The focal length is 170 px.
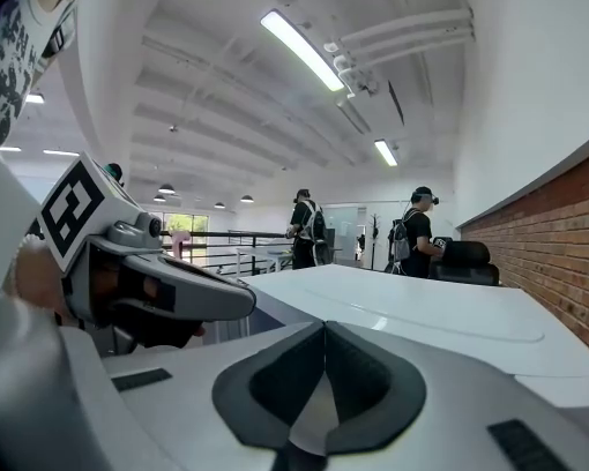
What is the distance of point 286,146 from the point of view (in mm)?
4398

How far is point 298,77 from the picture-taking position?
2.164 meters

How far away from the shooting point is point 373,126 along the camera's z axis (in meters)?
2.275

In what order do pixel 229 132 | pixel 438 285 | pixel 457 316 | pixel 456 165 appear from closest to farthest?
pixel 457 316
pixel 438 285
pixel 456 165
pixel 229 132

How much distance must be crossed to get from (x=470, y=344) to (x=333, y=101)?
3563 mm

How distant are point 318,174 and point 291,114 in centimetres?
296.3

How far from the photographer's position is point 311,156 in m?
5.006

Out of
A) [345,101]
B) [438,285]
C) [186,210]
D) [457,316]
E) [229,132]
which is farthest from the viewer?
[186,210]

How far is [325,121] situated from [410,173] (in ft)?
8.716

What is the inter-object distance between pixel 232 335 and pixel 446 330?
30.8cm

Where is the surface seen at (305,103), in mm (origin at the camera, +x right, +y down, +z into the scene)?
(118, -2430, 2768)

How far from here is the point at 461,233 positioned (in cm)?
277.6

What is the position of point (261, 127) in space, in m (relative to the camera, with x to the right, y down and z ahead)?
(-0.841, -2.520, 3.765)

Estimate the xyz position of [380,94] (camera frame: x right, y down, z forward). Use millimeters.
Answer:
(954, -1717, 1576)

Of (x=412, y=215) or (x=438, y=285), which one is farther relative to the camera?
(x=412, y=215)

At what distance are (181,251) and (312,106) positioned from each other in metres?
3.387

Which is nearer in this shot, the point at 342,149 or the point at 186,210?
the point at 342,149

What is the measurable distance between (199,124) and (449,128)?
17.255 ft

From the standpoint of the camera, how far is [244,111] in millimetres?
3271

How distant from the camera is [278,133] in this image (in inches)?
160.92

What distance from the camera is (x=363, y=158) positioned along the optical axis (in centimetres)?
470.5

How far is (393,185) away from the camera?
13.863 ft

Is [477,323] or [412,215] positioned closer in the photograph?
[477,323]
